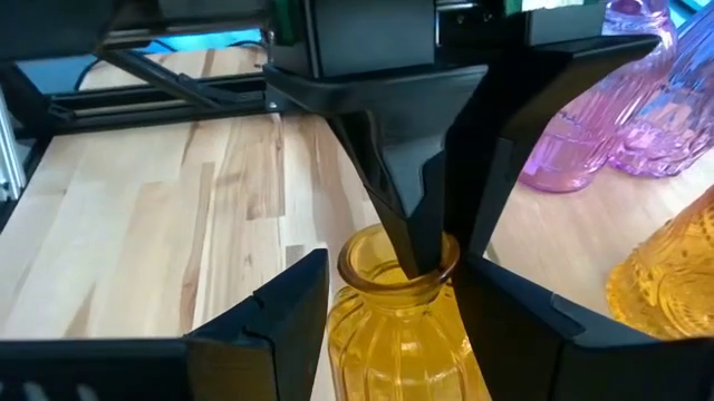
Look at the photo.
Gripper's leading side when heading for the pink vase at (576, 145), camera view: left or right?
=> right
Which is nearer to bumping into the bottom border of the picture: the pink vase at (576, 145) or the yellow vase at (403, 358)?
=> the yellow vase
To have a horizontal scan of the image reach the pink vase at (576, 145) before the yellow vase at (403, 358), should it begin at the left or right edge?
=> right
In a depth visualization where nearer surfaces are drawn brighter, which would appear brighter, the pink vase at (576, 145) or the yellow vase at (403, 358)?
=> the yellow vase
